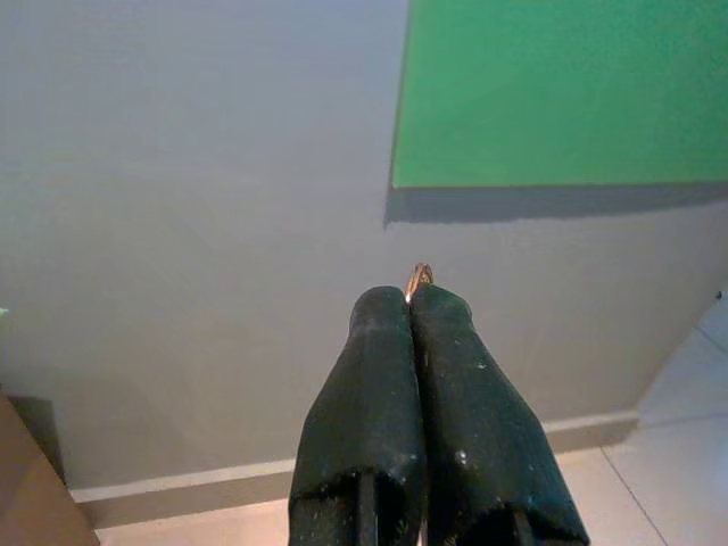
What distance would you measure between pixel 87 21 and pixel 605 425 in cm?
102.7

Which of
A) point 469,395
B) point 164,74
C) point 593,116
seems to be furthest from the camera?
point 593,116

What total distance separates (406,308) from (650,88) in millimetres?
518

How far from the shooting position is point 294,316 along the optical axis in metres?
0.59

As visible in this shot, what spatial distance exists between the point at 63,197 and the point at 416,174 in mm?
342

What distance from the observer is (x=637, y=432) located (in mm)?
964

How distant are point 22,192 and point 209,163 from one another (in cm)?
17.1

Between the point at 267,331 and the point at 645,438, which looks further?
the point at 645,438

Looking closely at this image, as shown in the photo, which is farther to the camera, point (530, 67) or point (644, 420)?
point (644, 420)

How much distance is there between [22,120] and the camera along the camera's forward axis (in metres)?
0.39

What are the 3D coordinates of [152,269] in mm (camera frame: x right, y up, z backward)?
(-233, 4, -504)

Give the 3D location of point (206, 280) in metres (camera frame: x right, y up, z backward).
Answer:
(-0.182, -0.009, -0.526)

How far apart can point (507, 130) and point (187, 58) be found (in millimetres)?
306

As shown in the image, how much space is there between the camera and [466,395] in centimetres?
6.2

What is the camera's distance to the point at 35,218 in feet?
1.45

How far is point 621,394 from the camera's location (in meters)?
0.90

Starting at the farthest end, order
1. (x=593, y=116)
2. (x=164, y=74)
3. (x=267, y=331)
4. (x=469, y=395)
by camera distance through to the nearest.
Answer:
(x=267, y=331) → (x=593, y=116) → (x=164, y=74) → (x=469, y=395)

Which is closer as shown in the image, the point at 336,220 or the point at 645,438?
the point at 336,220

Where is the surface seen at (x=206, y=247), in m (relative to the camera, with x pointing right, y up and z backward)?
(-0.173, 0.027, -0.500)

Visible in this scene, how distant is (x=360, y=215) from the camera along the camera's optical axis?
51.1 cm

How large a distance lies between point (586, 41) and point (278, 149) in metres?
0.31

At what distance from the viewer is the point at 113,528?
0.77 metres

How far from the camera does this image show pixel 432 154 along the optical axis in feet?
1.52
